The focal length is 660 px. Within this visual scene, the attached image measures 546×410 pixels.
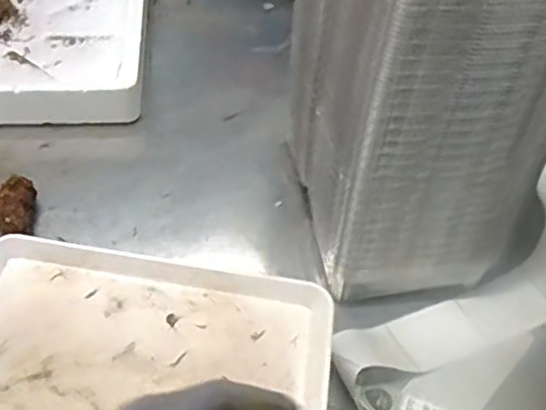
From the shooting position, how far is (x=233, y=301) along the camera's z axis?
0.557 meters

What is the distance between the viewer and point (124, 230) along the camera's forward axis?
746mm

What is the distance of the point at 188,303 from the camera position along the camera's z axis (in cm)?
55.1

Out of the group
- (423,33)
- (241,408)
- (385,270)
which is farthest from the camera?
(385,270)

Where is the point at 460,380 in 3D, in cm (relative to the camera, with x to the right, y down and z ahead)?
(17.7, 16.7, 66.1)

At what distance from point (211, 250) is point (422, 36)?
36.5 centimetres

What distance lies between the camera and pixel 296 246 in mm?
747

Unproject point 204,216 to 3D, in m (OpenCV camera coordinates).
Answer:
(-0.080, 0.013, 0.764)

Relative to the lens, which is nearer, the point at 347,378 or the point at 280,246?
the point at 347,378

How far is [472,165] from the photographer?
56.9 centimetres

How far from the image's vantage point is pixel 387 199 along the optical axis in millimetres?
584

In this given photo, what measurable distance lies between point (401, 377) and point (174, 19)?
664mm

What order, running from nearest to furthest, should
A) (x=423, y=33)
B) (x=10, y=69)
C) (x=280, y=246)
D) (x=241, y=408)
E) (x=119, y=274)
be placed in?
(x=241, y=408)
(x=423, y=33)
(x=119, y=274)
(x=280, y=246)
(x=10, y=69)

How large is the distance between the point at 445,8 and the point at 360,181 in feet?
0.557

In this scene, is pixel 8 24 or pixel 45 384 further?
pixel 8 24

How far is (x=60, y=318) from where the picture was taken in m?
0.533

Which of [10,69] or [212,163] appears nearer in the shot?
[212,163]

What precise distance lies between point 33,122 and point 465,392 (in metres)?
0.603

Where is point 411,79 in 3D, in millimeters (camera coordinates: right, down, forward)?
(99, -91, 488)

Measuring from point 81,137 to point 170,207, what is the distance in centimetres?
17.8

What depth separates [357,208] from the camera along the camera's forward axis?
1.952ft

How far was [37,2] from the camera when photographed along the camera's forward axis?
3.338 feet

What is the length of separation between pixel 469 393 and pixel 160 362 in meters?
0.309
